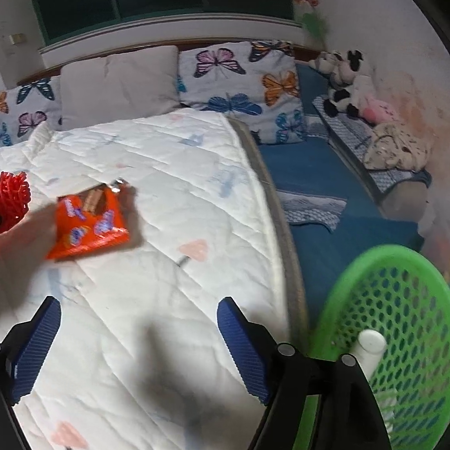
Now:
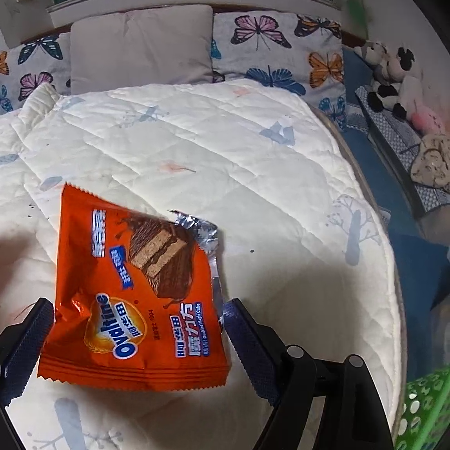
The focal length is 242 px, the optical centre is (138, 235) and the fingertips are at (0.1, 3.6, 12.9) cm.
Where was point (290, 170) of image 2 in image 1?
[191, 158]
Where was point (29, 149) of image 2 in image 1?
[36, 165]
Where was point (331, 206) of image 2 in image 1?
[216, 172]
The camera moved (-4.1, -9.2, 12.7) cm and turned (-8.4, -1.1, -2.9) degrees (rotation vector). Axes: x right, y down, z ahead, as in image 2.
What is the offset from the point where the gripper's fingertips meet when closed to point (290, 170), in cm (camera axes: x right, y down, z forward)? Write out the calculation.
Same point in image 1: (191, 158)
Lens distortion: too large to triangulate
Depth ≈ 16.7 cm
Right of the camera ≈ 12.6 cm
Down from the camera ≈ -5.4 cm
From the fingertips = (right, down, depth) − fingertips = (12.6, -5.4, 16.7) − (0.1, 3.6, 12.9) = (12.5, -9.0, 3.8) cm
If I closed now, would that point be between the fingertips? no
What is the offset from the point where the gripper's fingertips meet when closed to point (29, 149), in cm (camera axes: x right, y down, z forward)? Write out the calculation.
Same point in image 1: (36, 165)
Lens distortion: significant, but it mostly cancels in the depth
Corrected for the turn = (36, 165) rotated by (8.4, 1.1, 2.9) degrees = (41, 120)
Disparity in y = 120 − 149 = -29 px
Pixels from centre = 120 − 235 = -115 px
Depth = (focal length × move down − pixels from centre × move ahead) ÷ disparity = (242 × (-9.2) − (-115) × 12.7) ÷ (-29) = (-2226.4 − (-1460.5)) ÷ (-29) = -765.9 ÷ (-29) = 26.4 cm
Right of the camera ≈ -13.5 cm
Down from the camera ≈ -10.7 cm
From the fingertips = (right, down, depth) − fingertips = (-13.5, -10.7, 26.4) − (0.1, 3.6, 12.9) = (-13.6, -14.3, 13.5) cm
If I closed now, would that point be between the fingertips? no
